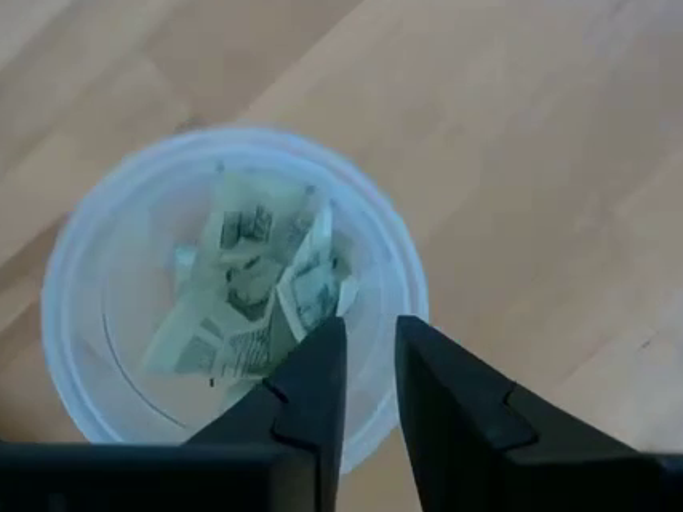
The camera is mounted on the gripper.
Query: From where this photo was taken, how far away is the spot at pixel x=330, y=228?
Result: 0.173 m.
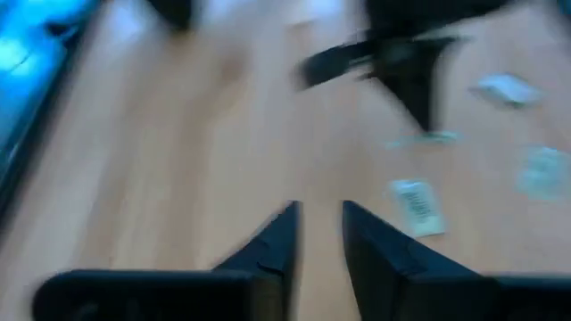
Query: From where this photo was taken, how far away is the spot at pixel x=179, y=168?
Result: 0.348 m.
